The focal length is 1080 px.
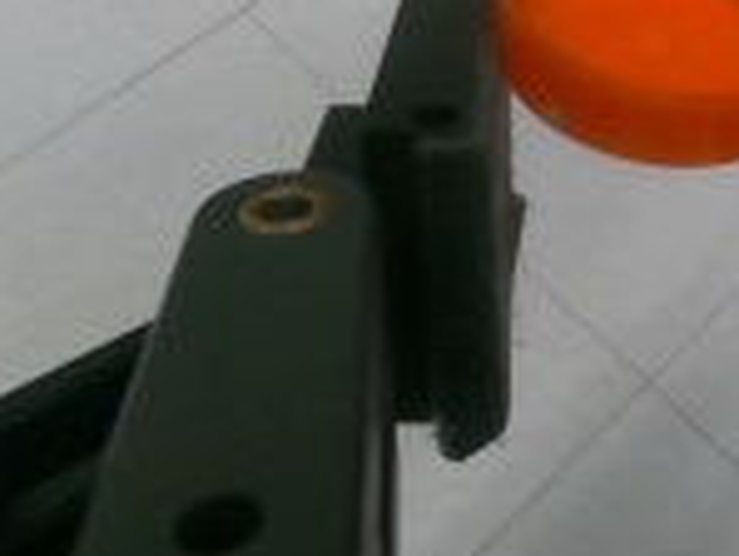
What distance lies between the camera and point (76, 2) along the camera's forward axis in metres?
0.185

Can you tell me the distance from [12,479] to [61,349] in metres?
0.083

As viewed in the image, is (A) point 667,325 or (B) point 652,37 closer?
(B) point 652,37

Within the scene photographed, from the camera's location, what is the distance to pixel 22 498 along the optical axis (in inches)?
2.96

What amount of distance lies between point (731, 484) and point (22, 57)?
12.7cm

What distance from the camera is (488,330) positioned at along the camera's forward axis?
0.283 feet

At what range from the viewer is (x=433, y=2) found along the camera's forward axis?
10.1cm

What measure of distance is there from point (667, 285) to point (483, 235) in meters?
0.075

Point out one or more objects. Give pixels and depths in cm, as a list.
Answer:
- orange cap (667, 27): 9.8 cm

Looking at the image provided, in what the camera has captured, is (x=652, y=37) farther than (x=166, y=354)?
Yes

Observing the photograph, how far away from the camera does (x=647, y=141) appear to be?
9.0 cm

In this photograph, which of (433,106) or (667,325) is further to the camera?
(667,325)

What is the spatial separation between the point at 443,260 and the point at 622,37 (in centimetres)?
3.1

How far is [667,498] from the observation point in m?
0.137

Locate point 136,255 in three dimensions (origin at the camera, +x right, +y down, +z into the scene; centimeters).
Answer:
(-3.2, -0.4, 16.2)

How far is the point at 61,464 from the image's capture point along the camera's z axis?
7.9cm

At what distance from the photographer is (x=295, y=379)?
0.215ft

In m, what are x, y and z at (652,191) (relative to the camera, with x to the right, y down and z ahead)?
(0.043, -0.013, 0.157)
